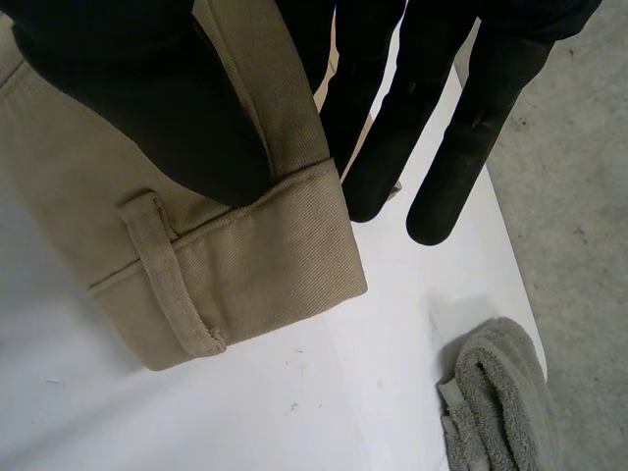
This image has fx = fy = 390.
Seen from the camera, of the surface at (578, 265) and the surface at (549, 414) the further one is the surface at (578, 265).
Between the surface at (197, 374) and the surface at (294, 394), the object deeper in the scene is the surface at (294, 394).
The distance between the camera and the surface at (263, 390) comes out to 9.0 inches.
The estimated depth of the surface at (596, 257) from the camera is 24.6 inches.
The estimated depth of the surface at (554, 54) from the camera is 23.9 inches.
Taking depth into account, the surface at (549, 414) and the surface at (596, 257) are 12.4 inches apart.
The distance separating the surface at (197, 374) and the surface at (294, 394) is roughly 2.9 inches.
